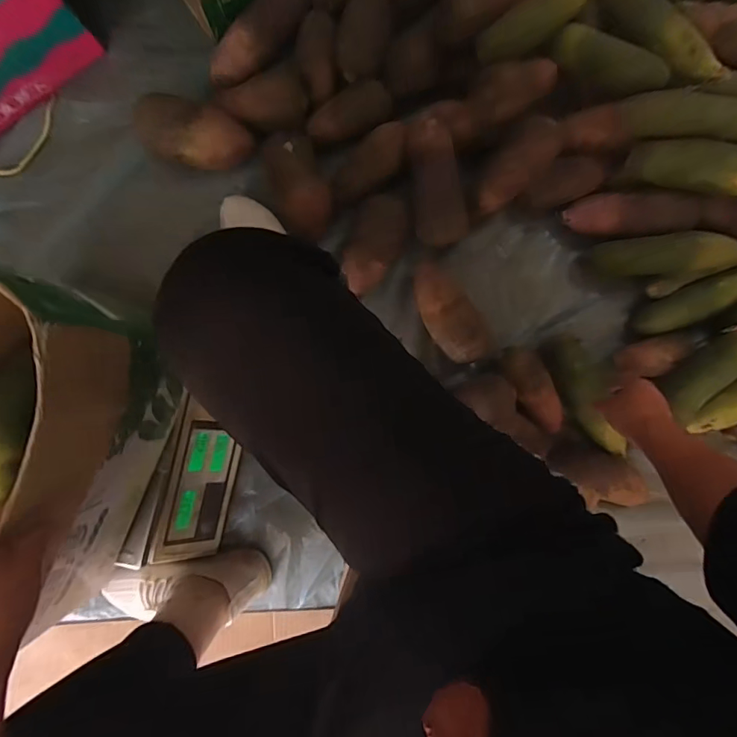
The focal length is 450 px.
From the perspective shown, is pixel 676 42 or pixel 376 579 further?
pixel 676 42

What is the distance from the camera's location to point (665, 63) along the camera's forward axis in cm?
58.7

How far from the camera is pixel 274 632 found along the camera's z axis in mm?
694

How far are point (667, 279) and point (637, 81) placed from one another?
0.269m

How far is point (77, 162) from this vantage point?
2.107 ft

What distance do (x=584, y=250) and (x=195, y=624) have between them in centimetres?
75.0

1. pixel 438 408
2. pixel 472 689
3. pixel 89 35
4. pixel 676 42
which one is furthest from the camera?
pixel 89 35

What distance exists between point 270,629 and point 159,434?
391 millimetres

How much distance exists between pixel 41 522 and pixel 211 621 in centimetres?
32.4

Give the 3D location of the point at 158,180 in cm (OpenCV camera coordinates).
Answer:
(-31.5, -28.2, 66.7)

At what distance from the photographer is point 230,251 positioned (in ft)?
0.893

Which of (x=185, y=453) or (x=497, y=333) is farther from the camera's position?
(x=497, y=333)

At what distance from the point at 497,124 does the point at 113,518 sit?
65.5 centimetres

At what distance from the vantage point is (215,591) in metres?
0.614

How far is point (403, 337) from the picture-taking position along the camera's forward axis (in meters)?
0.678

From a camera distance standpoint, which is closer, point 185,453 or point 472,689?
point 472,689

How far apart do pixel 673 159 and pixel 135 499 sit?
0.811m

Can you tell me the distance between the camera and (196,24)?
2.283 feet

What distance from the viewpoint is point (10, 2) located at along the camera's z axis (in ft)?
1.769

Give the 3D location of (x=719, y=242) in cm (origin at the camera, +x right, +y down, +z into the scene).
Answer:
(47.9, -17.2, 60.8)

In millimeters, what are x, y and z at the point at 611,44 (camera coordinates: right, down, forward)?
(317, -423, 582)

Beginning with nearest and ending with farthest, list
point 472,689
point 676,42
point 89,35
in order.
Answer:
point 472,689
point 676,42
point 89,35

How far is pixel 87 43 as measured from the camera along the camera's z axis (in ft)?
2.131
